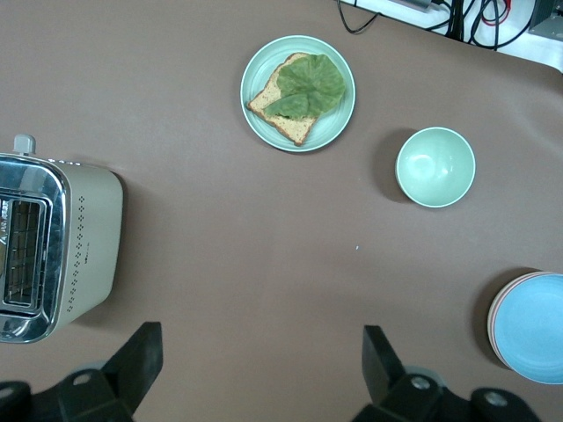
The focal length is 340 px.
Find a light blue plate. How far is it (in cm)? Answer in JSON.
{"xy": [273, 54], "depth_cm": 60.0}
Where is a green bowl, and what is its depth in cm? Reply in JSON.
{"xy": [435, 169], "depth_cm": 61.2}
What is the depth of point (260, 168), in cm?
62.0
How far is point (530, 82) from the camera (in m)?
0.62
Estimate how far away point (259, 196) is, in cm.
62.3
